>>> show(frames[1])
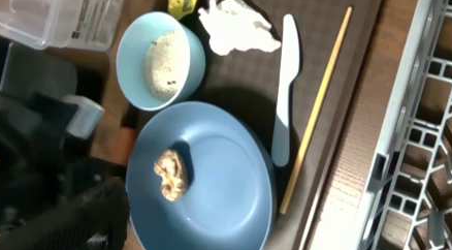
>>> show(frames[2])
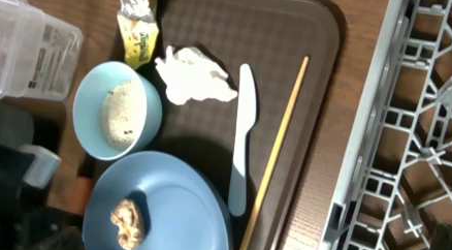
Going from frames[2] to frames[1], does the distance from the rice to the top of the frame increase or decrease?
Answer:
decrease
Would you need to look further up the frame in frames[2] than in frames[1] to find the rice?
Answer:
no
